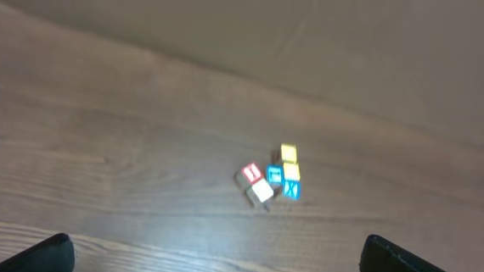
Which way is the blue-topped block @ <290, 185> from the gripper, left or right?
Right
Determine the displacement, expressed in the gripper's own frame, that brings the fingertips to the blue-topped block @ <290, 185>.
Right by 13.2 cm; down by 18.7 cm; forward by 33.1 cm
